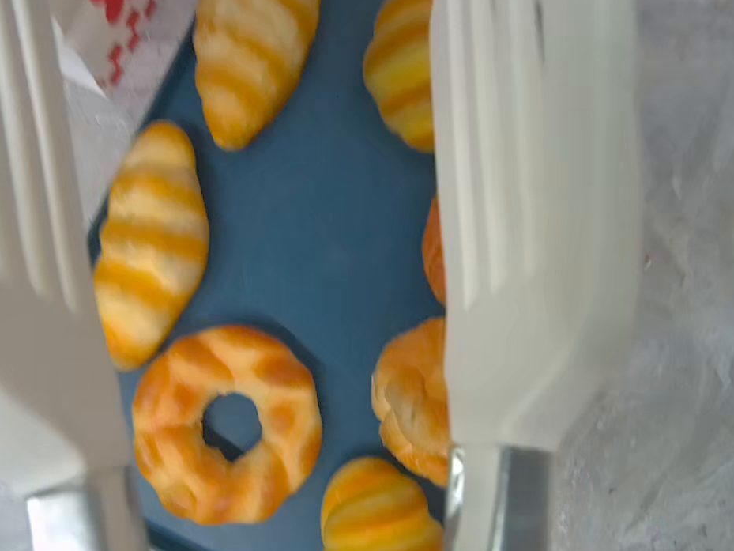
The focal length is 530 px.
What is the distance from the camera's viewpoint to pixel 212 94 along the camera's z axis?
30.7 cm

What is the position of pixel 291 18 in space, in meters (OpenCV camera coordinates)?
(-0.044, -0.129, 0.308)

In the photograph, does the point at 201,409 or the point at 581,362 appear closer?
the point at 581,362

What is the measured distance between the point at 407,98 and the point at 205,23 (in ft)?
0.392

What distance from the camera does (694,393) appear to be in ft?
1.188

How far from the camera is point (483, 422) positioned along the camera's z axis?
6.8 cm

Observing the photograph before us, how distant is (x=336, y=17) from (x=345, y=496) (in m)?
0.275

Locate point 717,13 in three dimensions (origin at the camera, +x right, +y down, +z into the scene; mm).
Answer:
(233, -162, 412)

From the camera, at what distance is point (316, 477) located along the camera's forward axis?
1.010 feet

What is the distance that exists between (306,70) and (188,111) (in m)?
0.077

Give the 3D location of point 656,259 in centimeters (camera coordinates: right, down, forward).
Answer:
(18.6, -0.6, 37.4)

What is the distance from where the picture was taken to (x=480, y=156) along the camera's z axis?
8.2cm

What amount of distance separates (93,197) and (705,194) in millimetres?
396

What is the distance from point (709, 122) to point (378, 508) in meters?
0.328

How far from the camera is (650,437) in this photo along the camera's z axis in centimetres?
35.2

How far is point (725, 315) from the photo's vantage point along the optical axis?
14.78 inches

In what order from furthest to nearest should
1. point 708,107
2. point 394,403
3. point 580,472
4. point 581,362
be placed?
point 708,107 > point 580,472 > point 394,403 > point 581,362

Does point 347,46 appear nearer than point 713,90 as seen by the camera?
Yes

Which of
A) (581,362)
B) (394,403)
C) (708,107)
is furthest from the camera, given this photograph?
(708,107)

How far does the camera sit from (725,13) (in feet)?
1.357

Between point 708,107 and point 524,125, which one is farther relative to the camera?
point 708,107

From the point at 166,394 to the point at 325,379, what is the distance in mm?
94

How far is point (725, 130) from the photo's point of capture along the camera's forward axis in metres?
0.398
